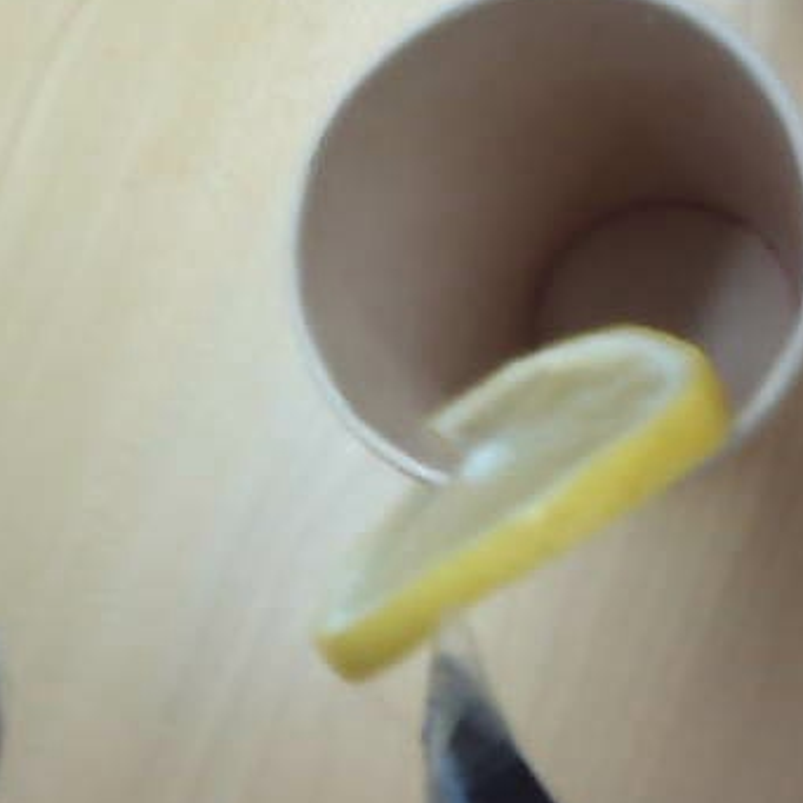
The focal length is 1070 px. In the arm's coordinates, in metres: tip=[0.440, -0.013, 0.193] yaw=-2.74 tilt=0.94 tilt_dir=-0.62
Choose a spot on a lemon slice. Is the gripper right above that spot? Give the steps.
Lemon slice: at (589, 422)
Where the gripper would land: (389, 671)
Error right in the picture ~ 0.018 m
Error up in the picture ~ 0.029 m
Picture right, in the arm's axes = (cos(yaw), sin(yaw)) = (cos(-2.74), sin(-2.74)) = (-0.920, -0.391)
Picture up, in the arm's axes = (-sin(yaw), cos(yaw)) = (0.391, -0.920)
Move = error right * picture right + error up * picture up = 0.018 * (-0.920, -0.391) + 0.029 * (0.391, -0.920) = (-0.005, -0.034) m
Target = tip + move = (0.440, -0.013) + (-0.005, -0.034) = (0.435, -0.047) m
Length of the move = sqrt((-0.005)**2 + (-0.034)**2) = 0.034 m
Lined up (within 0.02 m)? 0.034 >= 0.02, so no
